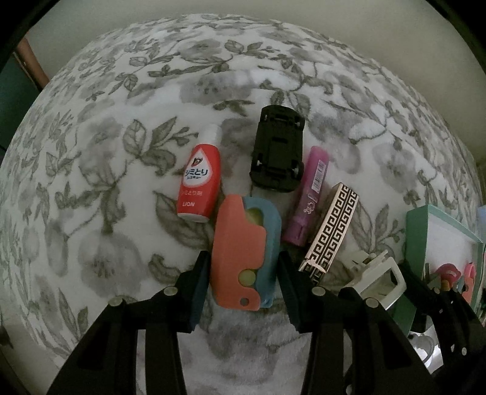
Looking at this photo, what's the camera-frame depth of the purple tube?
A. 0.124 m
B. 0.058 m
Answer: A
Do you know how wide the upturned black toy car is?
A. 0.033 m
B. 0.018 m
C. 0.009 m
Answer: A
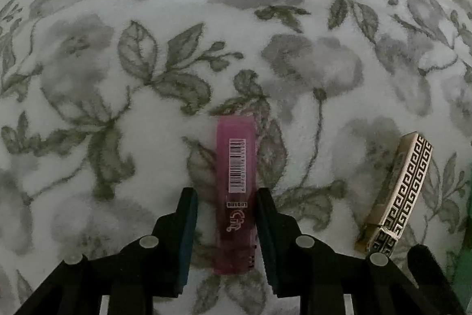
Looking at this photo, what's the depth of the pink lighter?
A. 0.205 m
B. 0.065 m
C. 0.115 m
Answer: C
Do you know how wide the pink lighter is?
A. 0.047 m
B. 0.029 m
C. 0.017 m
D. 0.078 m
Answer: C
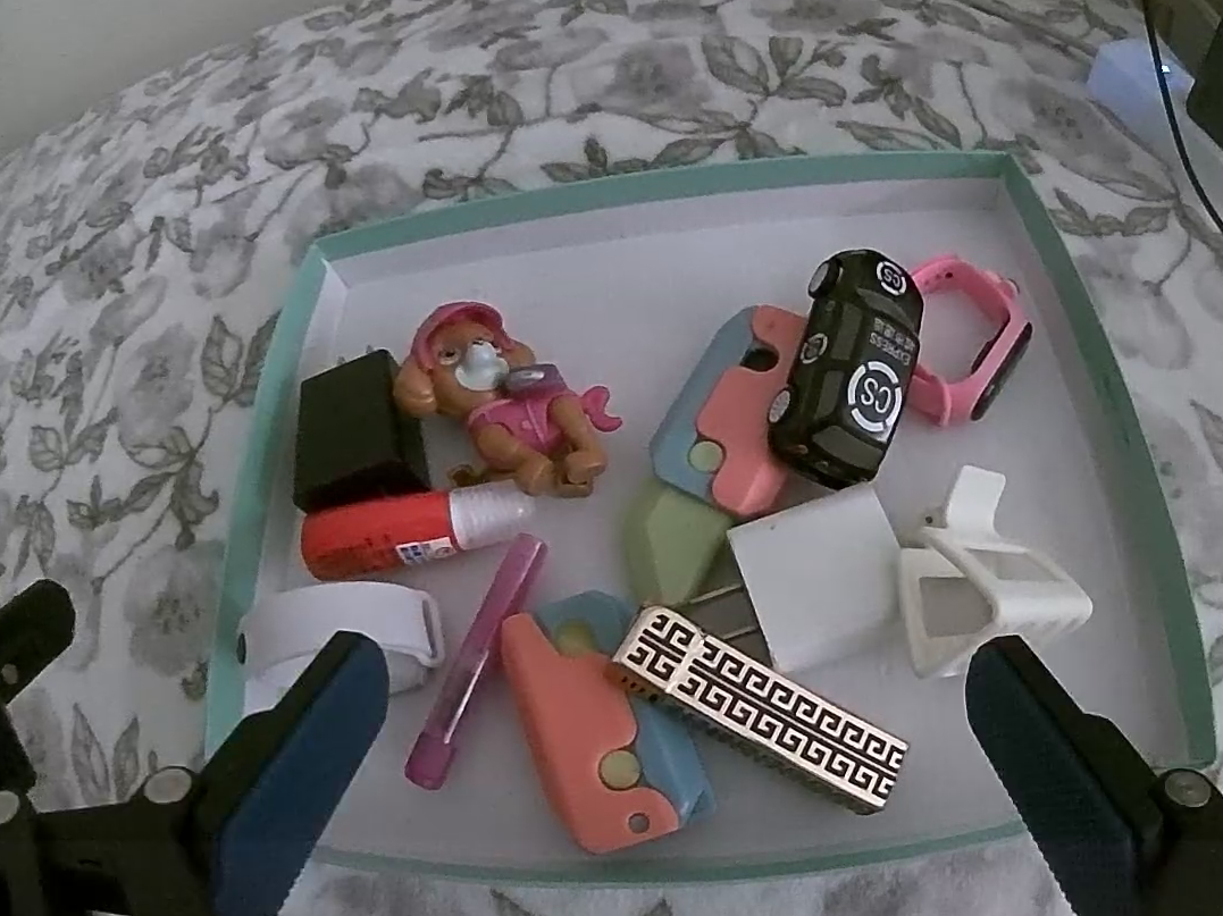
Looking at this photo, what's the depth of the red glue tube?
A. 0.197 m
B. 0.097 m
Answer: A
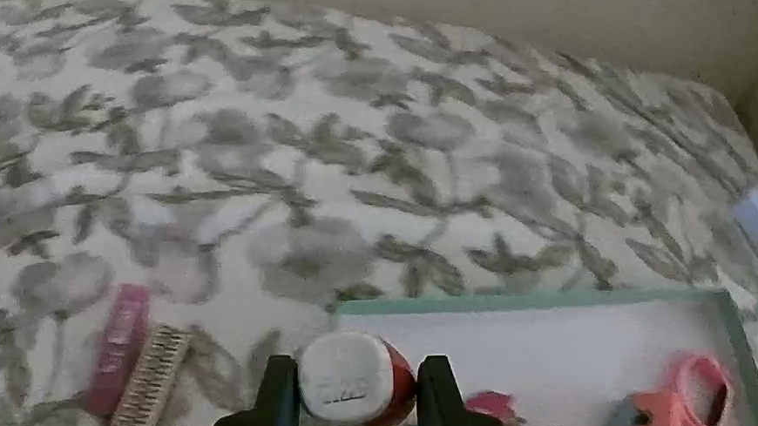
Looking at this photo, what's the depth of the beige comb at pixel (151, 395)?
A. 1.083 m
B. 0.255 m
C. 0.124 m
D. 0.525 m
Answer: B
